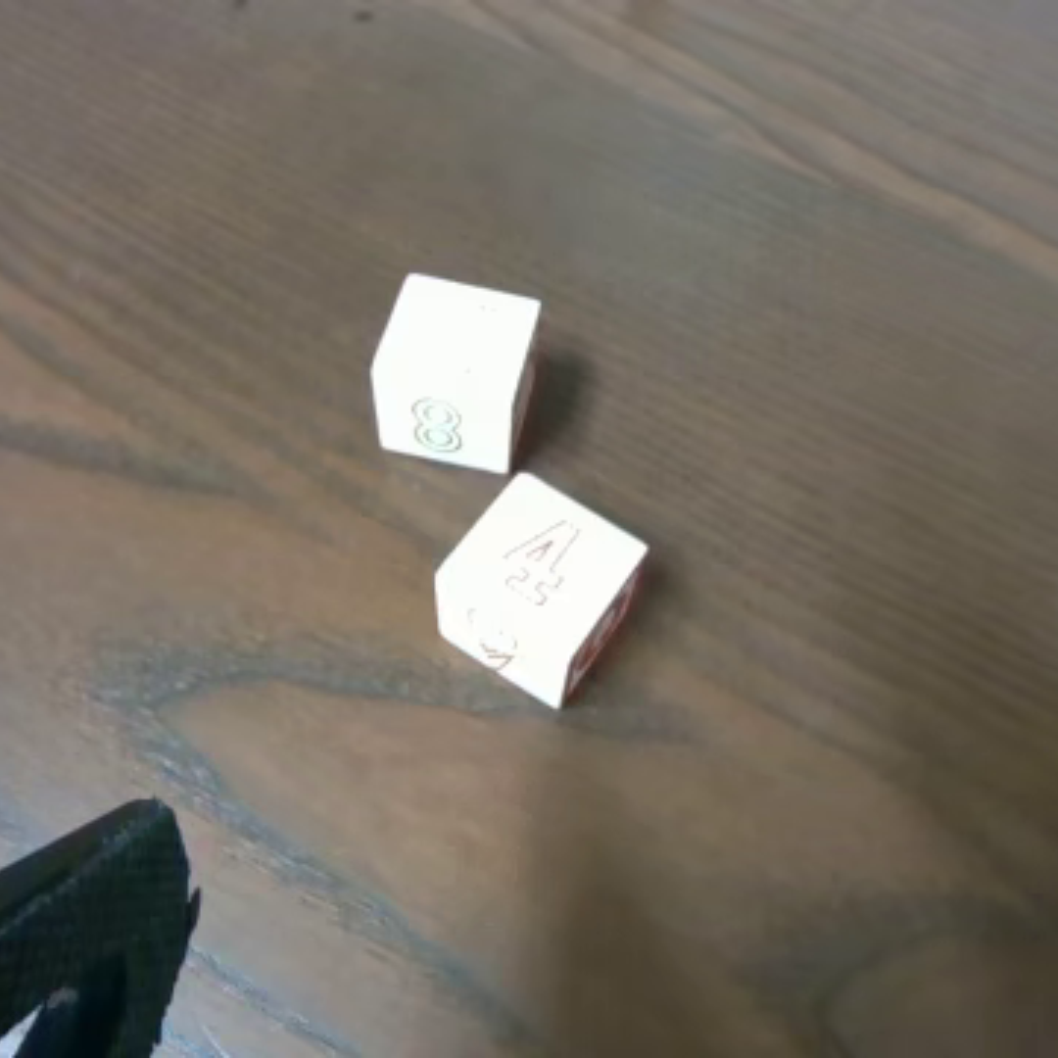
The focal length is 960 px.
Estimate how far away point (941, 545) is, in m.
0.230
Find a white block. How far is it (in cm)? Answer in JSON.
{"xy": [536, 583], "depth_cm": 17.4}
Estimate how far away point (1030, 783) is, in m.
0.202
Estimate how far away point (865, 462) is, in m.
0.239
